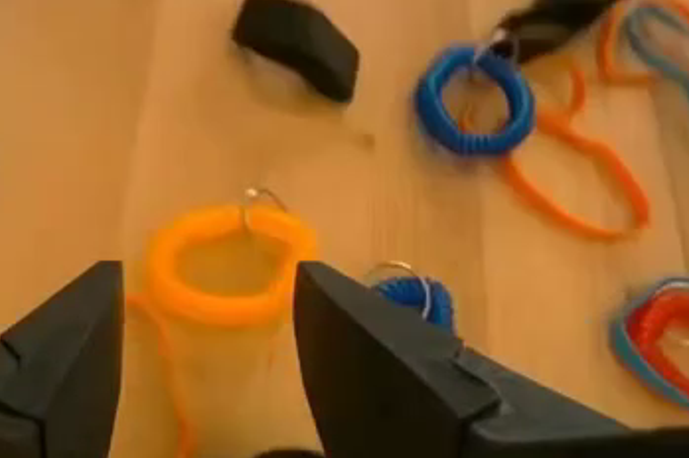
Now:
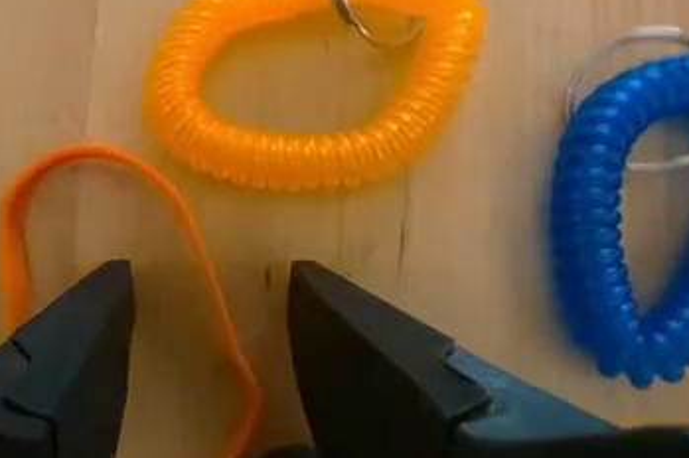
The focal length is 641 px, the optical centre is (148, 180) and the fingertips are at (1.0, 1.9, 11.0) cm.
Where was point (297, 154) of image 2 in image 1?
[222, 306]
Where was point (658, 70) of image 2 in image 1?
[396, 282]
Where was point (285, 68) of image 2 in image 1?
[216, 260]
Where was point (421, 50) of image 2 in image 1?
[284, 260]
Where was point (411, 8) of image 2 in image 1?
[282, 237]
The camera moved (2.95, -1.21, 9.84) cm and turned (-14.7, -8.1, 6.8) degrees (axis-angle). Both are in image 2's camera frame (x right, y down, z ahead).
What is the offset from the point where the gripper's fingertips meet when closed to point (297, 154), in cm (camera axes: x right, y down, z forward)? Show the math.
Same point in image 1: (222, 306)
Lens distortion: small, but the point shifts too little to triangulate reliably
Depth by eye ≈ 10.3 cm
Right of the camera = (x - centre x) * depth / focal length = (297 - 148) * 10.3 / 641 = 2.4 cm
Down from the camera = (y - centre y) * depth / focal length = (154 - 180) * 10.3 / 641 = -0.4 cm
Offset = (right, down, depth) - fingertips = (2.4, -0.4, 10.3) - (1.0, 1.9, 11.0) = (1.4, -2.3, -0.7) cm
Is that point where the fingertips would close? no
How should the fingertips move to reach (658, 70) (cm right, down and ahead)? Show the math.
Same point in image 1: (396, 282)
Lens distortion: small
Without the rotation = (396, 282) rotated by (14.7, 8.1, -6.8) degrees = (508, 80)
Parallax in x = 508 - 658 = -150 px
Pixels from centre = 508 - 148 = 360 px
Depth = (focal length * move right - pixels from centre * move ahead) / parallax = (641 * 2.95 - 360 * 9.84) / (-150) = (1890.95 - 3542.4) / (-150) = -1651.45 / (-150) = 11.0 cm
Right of the camera = (x - centre x) * depth / focal length = (658 - 148) * 11.0 / 641 = 8.8 cm
Down from the camera = (y - centre y) * depth / focal length = (70 - 180) * 11.0 / 641 = -1.9 cm
Offset = (right, down, depth) - fingertips = (8.8, -1.9, 11.0) - (1.0, 1.9, 11.0) = (7.8, -3.8, 0.0) cm
Is that point where the fingertips would close? no
